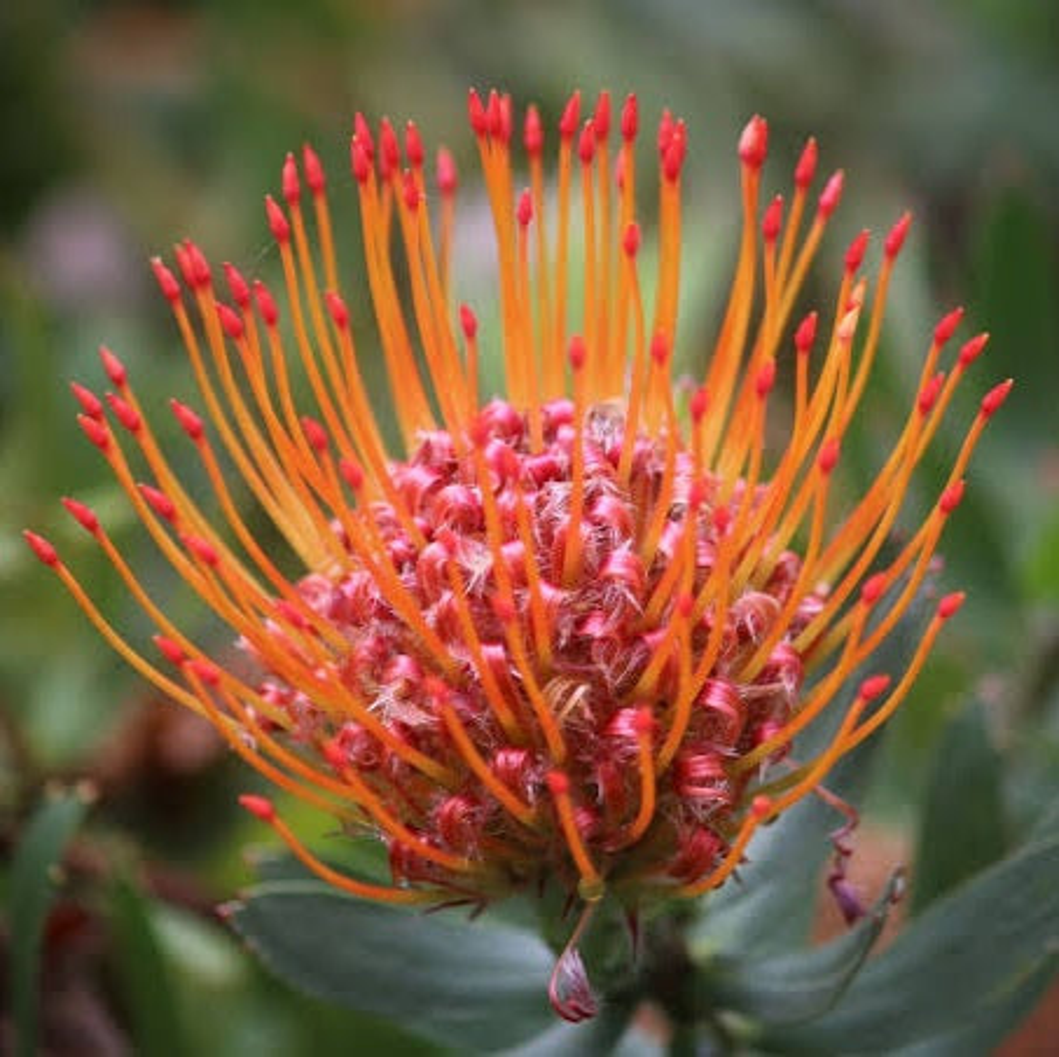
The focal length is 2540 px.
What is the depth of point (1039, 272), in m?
0.335
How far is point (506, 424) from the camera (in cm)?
26.3
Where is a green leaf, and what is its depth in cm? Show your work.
Position in the image: (803, 828)
Endpoints: (742, 950), (924, 590)
Size in the image = sqrt((924 - 742)^2 + (950 - 590)^2) = 403 px
True size ≈ 4.3 cm
Distance from the camera = focal length * true size / size in the image = 2540 * 4.3 / 403 = 27.1 cm
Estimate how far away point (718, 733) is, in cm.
24.5
